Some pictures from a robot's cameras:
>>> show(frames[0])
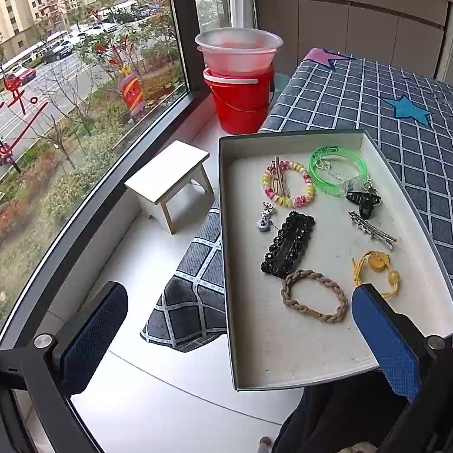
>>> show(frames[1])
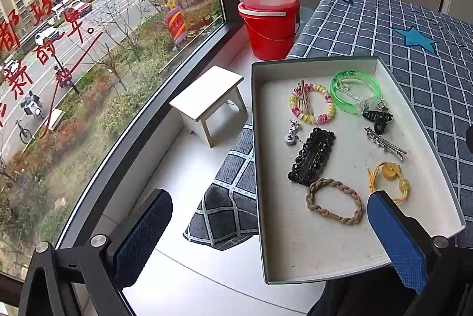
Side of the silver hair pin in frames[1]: right.
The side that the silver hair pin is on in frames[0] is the right.
